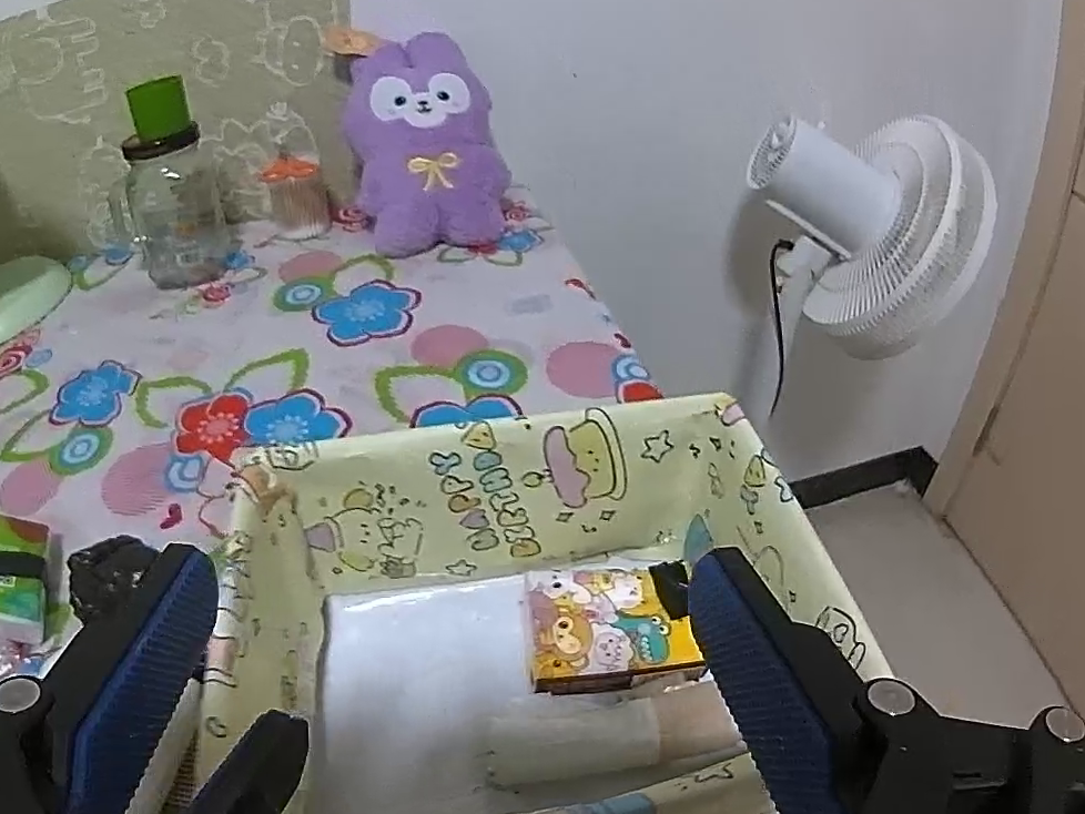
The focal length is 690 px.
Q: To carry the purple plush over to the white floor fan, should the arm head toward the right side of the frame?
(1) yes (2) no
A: 1
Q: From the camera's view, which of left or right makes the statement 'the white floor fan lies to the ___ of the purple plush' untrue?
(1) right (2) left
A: 2
